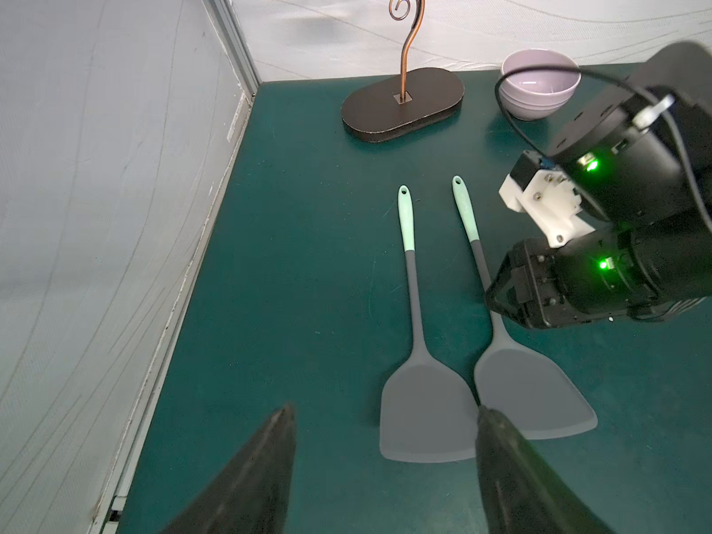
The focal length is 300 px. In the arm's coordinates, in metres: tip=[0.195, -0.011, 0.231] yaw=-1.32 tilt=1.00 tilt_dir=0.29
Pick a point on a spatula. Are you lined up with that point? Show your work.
Spatula: at (427, 427)
Going straight down, the gripper lands at: (401, 439)
Error right in the picture ~ 0.024 m
Error up in the picture ~ 0.009 m
Picture right, in the arm's axes = (cos(yaw), sin(yaw)) = (cos(-1.32), sin(-1.32)) = (0.248, -0.969)
Picture up, in the arm's axes = (-sin(yaw), cos(yaw)) = (0.969, 0.248)
Move = error right * picture right + error up * picture up = 0.024 * (0.248, -0.969) + 0.009 * (0.969, 0.248) = (0.015, -0.021) m
Goal = tip + move = (0.195, -0.011) + (0.015, -0.021) = (0.210, -0.032) m
Distance to move = sqrt(0.015**2 + (-0.021)**2) = 0.026 m
Lined up (within 0.02 m)? 0.026 >= 0.02, so no
